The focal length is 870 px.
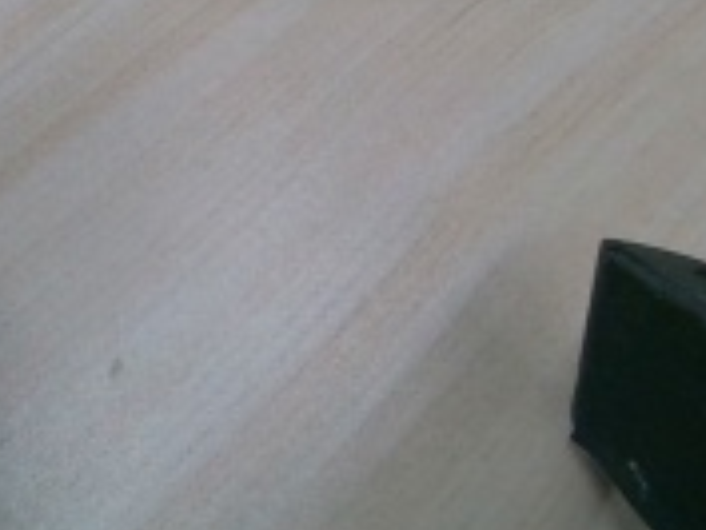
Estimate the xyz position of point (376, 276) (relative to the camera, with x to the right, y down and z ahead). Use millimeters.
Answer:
(3, 1, 116)

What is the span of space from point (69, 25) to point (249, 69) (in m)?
0.029

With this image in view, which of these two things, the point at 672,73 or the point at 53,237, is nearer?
the point at 53,237

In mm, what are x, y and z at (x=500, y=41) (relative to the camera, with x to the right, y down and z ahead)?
(22, -34, 139)

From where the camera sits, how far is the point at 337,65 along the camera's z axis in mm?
131

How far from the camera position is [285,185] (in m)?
0.120

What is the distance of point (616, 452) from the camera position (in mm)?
95

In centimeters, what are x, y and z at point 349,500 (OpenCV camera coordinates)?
(-0.1, 2.7, 10.2)

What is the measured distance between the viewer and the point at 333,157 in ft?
0.405

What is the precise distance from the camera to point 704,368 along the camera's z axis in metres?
0.082

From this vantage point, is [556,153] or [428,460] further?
[556,153]

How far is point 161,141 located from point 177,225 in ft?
0.046

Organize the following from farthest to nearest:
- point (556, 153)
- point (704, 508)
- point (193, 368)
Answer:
point (556, 153) > point (193, 368) > point (704, 508)

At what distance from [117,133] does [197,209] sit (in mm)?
17

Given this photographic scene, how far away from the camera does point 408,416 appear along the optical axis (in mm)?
108

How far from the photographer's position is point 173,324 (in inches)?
4.22

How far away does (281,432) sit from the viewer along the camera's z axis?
0.104m

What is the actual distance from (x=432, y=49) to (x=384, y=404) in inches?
2.26

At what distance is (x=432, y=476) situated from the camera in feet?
0.348

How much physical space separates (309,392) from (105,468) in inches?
1.03

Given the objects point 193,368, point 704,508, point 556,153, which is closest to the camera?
point 704,508

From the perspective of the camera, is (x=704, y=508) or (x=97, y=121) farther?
(x=97, y=121)
